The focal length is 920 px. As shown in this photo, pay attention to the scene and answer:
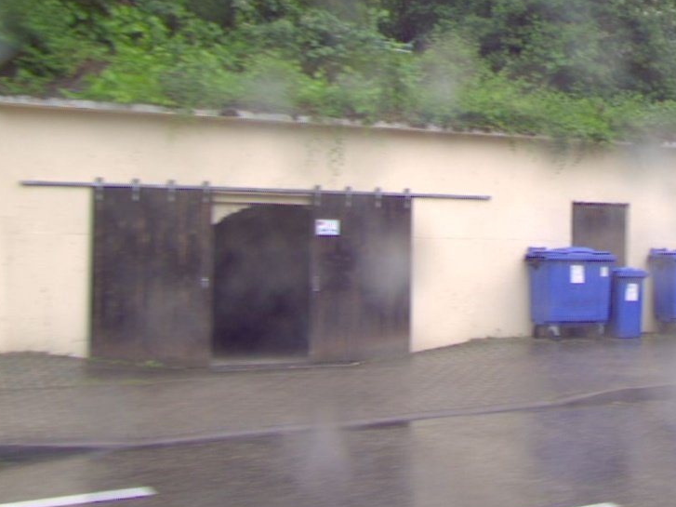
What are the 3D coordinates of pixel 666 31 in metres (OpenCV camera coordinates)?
(6.50, -4.22, 17.27)

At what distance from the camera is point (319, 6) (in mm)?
15485

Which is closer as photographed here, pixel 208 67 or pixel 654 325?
pixel 208 67

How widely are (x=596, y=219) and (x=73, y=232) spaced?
7.75 m

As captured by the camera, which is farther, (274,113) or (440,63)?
(440,63)

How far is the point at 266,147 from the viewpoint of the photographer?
42.1ft

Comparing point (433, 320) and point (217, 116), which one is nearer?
point (217, 116)

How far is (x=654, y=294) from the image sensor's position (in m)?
14.2

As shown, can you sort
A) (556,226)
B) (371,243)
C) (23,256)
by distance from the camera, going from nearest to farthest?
(23,256)
(371,243)
(556,226)

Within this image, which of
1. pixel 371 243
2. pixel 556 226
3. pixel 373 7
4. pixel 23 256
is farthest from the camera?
pixel 373 7

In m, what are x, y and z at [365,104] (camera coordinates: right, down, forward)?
(0.42, -2.04, 13.06)

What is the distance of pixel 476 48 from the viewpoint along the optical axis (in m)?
16.1

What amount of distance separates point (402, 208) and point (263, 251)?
9646 millimetres

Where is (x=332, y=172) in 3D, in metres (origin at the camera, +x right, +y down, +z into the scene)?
(-0.04, -1.11, 13.11)

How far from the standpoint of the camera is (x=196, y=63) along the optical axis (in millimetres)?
13771

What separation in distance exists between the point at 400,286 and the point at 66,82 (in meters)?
5.15

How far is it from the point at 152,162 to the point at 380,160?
3129 millimetres

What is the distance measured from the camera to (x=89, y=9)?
1454 cm

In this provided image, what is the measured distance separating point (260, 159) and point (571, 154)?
489 centimetres

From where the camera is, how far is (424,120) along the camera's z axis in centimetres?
1319

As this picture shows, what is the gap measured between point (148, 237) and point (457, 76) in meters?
5.72

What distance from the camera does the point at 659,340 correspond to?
14250mm

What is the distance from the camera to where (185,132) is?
12.5 meters
